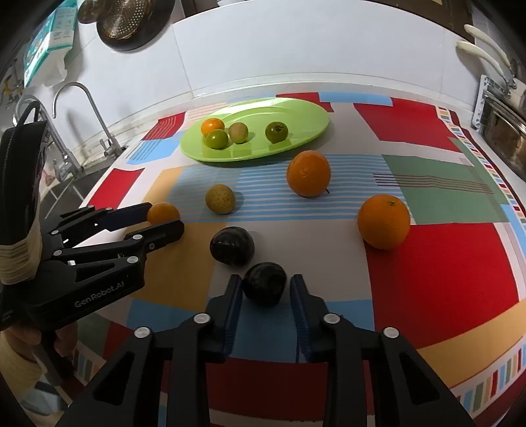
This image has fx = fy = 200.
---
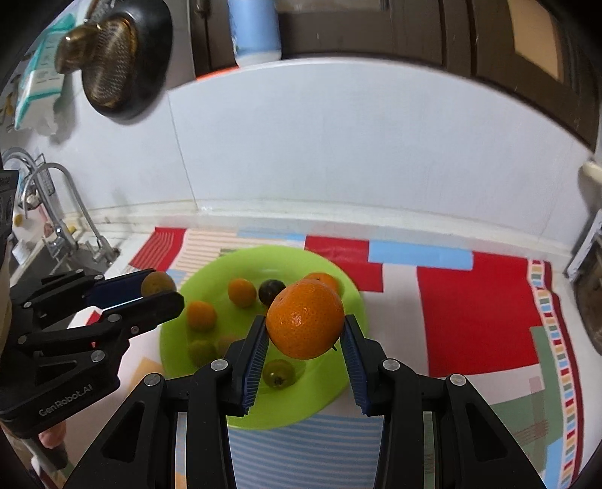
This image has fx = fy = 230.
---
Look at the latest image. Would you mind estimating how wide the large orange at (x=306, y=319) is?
Edge to edge, the large orange at (x=306, y=319) spans 0.038 meters.
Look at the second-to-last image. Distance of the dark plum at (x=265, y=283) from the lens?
From the look of it, the dark plum at (x=265, y=283) is 0.110 meters from the camera.
